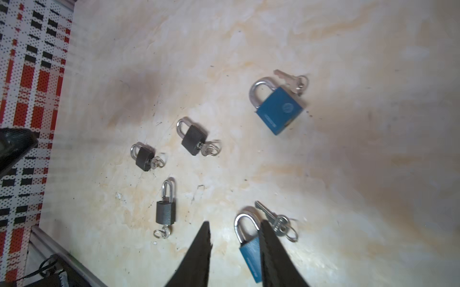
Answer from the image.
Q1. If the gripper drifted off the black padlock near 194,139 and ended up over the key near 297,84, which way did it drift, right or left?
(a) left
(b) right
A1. b

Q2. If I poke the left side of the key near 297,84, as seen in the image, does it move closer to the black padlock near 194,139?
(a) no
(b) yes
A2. a

